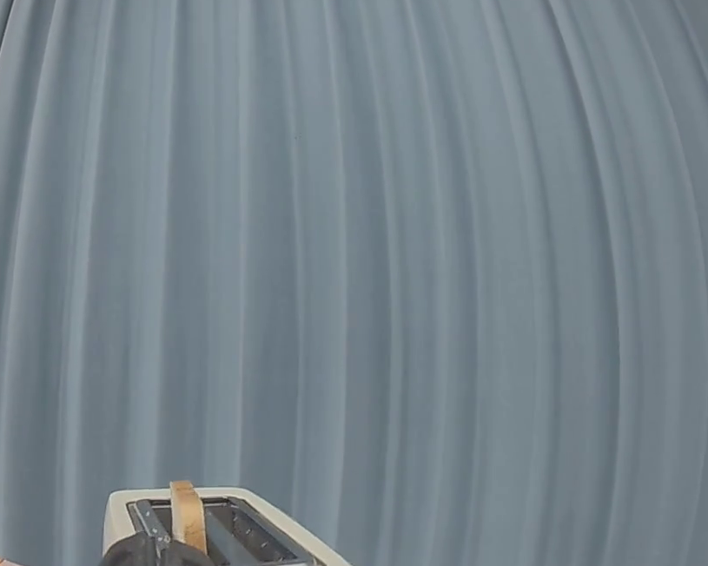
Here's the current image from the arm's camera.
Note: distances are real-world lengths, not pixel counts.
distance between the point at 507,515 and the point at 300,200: 78.3 cm
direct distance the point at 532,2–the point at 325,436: 114.7 cm
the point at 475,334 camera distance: 95.7 cm
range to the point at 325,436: 88.4 cm
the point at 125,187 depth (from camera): 97.3 cm
